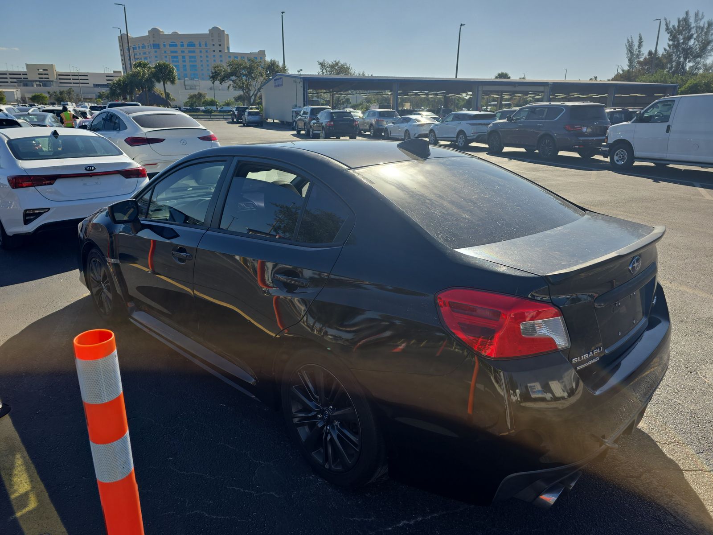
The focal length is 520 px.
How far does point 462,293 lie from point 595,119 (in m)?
18.1

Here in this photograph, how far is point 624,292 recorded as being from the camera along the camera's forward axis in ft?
7.63

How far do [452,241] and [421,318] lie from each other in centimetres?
43

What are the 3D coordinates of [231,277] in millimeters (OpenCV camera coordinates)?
(-697, 56, 2908)

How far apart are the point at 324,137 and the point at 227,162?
2620cm

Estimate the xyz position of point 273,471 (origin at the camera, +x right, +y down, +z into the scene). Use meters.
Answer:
(-0.43, 1.06, 2.72)

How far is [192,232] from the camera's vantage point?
3.30 metres

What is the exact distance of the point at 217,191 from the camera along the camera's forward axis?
10.6 ft

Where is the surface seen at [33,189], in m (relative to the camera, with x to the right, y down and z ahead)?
(-3.88, -0.93, 6.26)

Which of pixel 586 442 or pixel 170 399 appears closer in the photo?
pixel 586 442

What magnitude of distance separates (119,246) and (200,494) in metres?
2.22

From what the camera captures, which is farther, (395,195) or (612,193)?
(612,193)

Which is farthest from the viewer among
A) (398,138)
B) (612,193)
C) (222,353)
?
(398,138)

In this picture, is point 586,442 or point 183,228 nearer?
point 586,442

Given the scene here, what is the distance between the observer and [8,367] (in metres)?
3.82

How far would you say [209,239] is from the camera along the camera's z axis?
3133 mm

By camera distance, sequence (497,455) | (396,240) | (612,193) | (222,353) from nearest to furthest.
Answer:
(497,455), (396,240), (222,353), (612,193)

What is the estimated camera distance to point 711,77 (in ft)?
137

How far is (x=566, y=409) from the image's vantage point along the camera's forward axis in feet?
6.49

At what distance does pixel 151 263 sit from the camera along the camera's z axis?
362 centimetres

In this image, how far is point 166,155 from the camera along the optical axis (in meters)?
10.6

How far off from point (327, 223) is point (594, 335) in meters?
1.31

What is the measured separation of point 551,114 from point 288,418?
58.8ft
